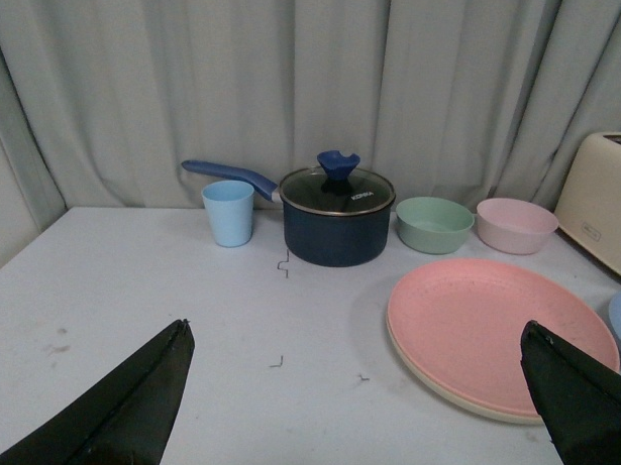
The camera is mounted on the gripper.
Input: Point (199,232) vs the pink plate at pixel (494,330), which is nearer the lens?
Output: The pink plate at pixel (494,330).
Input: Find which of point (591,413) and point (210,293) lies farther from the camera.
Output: Point (210,293).
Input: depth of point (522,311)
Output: Around 48.1 cm.
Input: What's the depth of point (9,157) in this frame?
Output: Around 58.0 cm.
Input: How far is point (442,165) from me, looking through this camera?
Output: Around 65.3 cm.
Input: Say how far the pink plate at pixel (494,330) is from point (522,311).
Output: Around 5.6 cm.
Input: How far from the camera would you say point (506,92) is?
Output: Around 57.8 cm.
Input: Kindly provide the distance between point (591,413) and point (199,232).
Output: Around 62.1 cm.
